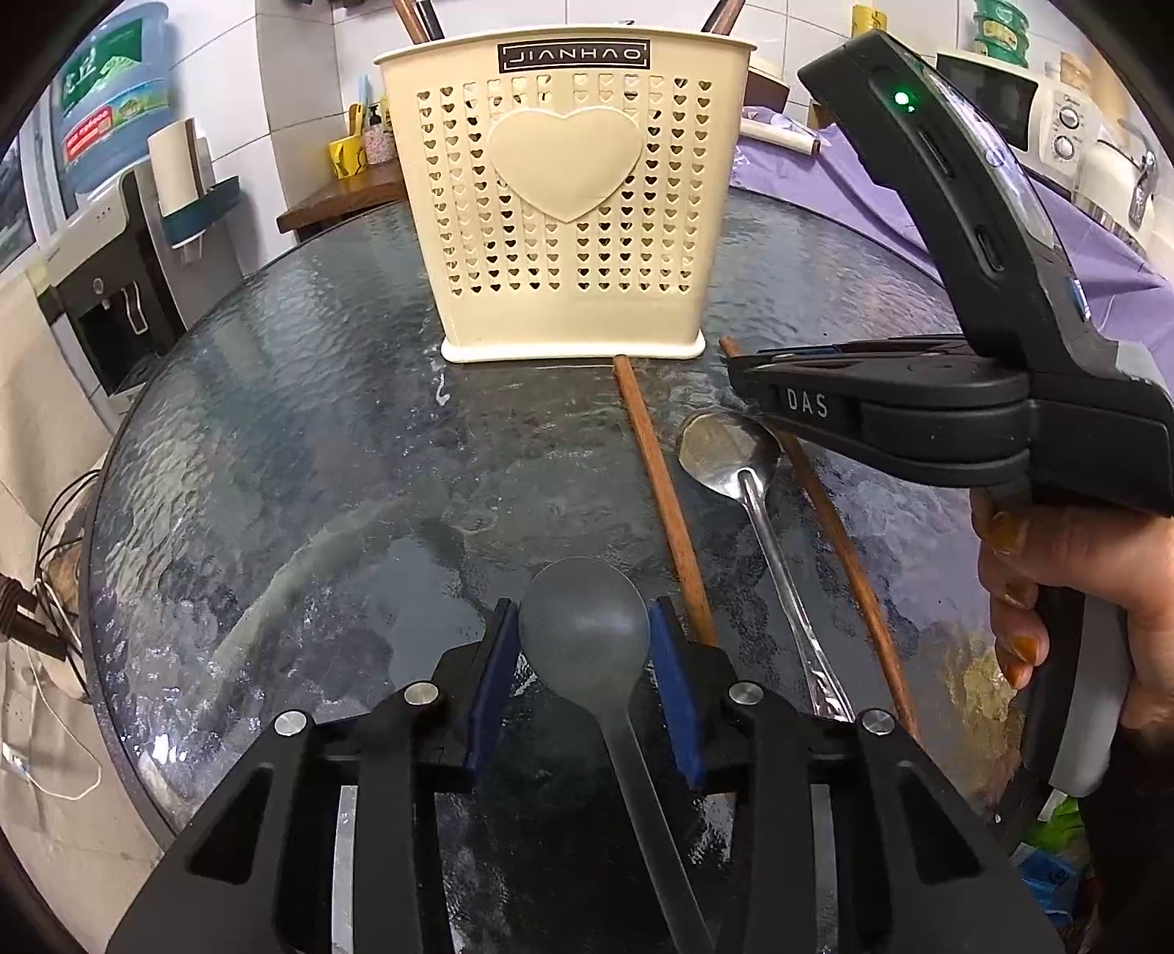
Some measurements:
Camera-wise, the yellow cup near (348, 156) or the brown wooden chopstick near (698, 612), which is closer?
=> brown wooden chopstick
